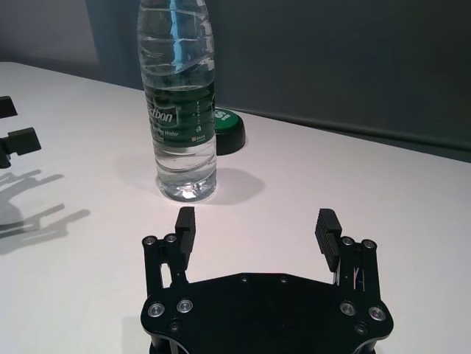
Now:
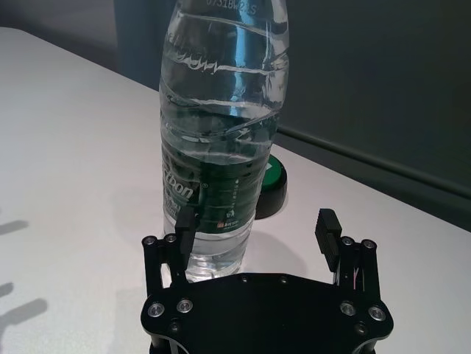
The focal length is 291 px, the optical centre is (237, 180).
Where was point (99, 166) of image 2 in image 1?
[105, 140]
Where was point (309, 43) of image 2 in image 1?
[256, 37]
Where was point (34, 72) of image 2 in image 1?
[36, 90]
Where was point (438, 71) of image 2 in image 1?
[361, 42]
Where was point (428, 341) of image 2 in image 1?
[344, 201]
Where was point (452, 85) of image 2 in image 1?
[374, 52]
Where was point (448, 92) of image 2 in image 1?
[372, 58]
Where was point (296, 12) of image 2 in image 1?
[241, 13]
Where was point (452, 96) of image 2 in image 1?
[376, 61]
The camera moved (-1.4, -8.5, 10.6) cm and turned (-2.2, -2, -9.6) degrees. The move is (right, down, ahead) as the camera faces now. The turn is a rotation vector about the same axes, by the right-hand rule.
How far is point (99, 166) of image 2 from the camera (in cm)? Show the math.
Match in image 1: (105, 140)
Lens distortion: small
With the camera's turn undone = (105, 140) rotated by (2.2, 2, 9.6) degrees = (125, 109)
Parallax in y = 109 - 166 = -57 px
Pixels from centre = 109 - 180 = -71 px
Depth = (focal length × move down - pixels from centre × move ahead) / parallax = (291 × (-8.5) - (-71) × 10.6) / (-57) = (-2473.5 - (-752.6)) / (-57) = -1720.9 / (-57) = 30.2 cm
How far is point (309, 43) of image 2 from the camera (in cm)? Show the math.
Match in image 1: (256, 37)
Lens distortion: small
With the camera's turn undone = (256, 37) rotated by (2.2, 2, 9.6) degrees = (292, 28)
Parallax in x = 292 - 309 = -17 px
Pixels from centre = 292 - 237 = 55 px
Depth = (focal length × move right - pixels from centre × move ahead) / parallax = (291 × (-1.4) - 55 × 10.6) / (-17) = (-407.4 - 583) / (-17) = -990.4 / (-17) = 58.3 cm
